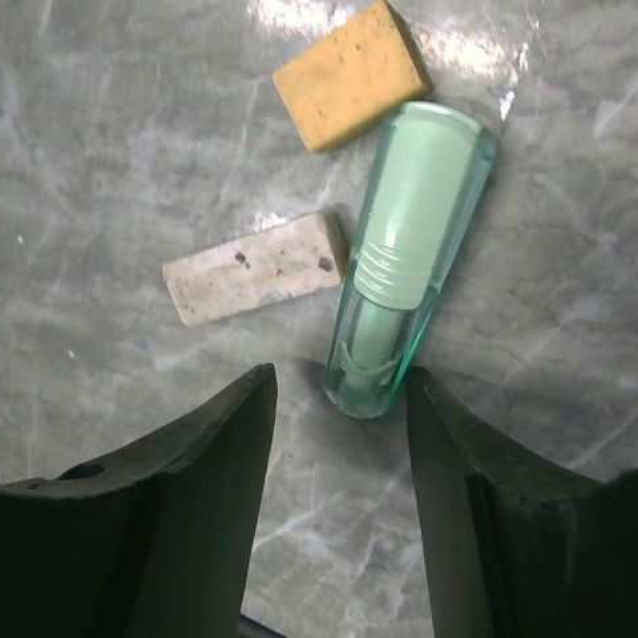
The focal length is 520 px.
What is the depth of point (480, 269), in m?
0.14
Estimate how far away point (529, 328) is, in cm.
13.7
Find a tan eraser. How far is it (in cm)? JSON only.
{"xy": [289, 259], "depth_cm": 14.2}
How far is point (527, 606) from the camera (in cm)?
5.3
